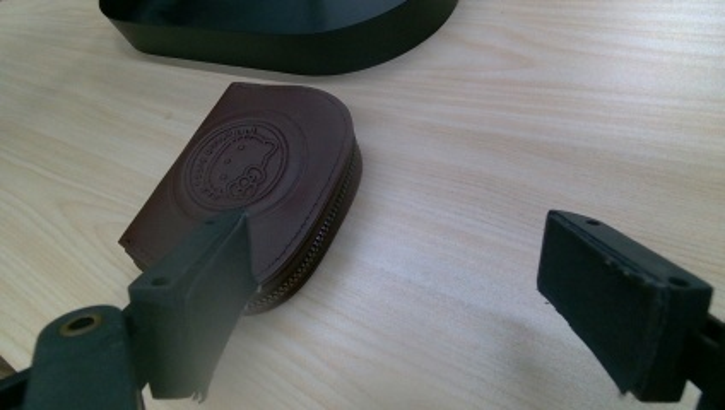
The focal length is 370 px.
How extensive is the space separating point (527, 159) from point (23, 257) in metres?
0.27

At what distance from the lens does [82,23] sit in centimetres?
35.1

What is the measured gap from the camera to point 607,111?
16.8 cm

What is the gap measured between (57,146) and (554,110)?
31.4cm

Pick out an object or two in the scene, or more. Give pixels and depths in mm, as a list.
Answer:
- brown pouch (257,187): 158 mm

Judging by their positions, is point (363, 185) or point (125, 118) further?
point (125, 118)

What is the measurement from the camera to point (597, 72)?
180mm

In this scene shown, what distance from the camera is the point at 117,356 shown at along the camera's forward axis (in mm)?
54

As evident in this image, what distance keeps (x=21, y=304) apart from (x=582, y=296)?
0.822ft

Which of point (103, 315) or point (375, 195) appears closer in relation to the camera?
point (103, 315)

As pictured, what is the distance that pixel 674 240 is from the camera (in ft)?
0.44

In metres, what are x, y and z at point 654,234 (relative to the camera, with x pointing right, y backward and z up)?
(0.109, -0.138, -0.011)

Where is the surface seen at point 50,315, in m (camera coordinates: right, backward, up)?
(-0.154, -0.182, -0.055)

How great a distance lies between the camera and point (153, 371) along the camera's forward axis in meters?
0.07

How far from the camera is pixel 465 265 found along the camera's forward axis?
0.488ft

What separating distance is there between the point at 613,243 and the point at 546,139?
106 millimetres

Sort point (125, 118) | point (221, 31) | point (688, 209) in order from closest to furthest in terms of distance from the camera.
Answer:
point (688, 209)
point (221, 31)
point (125, 118)

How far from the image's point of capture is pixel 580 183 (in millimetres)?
155
